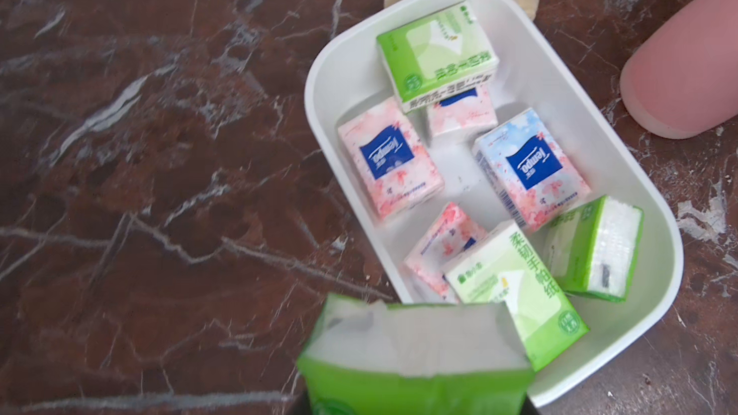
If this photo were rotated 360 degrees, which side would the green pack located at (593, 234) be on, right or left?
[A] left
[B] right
[B] right
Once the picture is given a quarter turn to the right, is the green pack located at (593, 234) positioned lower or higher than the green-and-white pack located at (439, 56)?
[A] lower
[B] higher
[A] lower
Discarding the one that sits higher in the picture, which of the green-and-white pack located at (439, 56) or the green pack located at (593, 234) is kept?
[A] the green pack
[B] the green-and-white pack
[A] the green pack
